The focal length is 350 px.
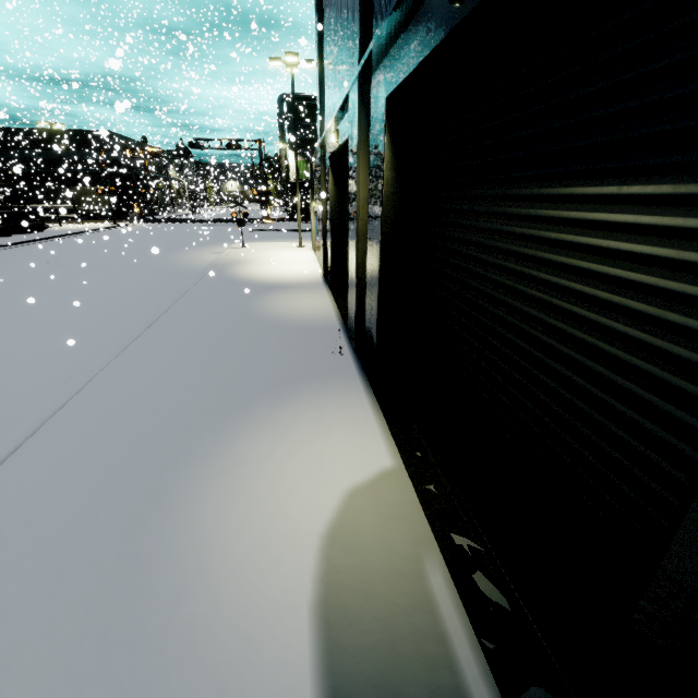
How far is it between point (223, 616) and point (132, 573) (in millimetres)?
987

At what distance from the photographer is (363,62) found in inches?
195

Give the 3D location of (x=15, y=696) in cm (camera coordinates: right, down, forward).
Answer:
(-224, 234, 235)

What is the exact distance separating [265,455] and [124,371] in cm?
399

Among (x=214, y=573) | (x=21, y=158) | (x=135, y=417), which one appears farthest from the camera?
(x=21, y=158)

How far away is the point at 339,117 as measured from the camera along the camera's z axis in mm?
8375

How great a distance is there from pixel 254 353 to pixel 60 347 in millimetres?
5032

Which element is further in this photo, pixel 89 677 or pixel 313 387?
pixel 313 387

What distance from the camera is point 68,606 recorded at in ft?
9.36

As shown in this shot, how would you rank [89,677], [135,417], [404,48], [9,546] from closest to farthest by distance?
[89,677] → [9,546] → [404,48] → [135,417]

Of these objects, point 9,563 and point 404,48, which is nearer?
point 9,563

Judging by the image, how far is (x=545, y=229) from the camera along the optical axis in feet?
7.91

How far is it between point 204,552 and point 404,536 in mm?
1927

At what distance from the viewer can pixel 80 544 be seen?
3363mm

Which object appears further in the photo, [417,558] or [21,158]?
[21,158]

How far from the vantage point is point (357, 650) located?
259 cm

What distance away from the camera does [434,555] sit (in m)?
3.28

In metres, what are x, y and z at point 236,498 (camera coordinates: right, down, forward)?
(-1.26, 1.67, 3.90)

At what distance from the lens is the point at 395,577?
3.09 metres

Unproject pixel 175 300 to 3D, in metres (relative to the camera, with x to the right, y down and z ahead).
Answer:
(-5.59, -1.56, 11.21)

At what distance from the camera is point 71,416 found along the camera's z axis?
535 centimetres

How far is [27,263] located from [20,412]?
18.2 metres

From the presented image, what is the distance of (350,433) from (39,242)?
33.3m
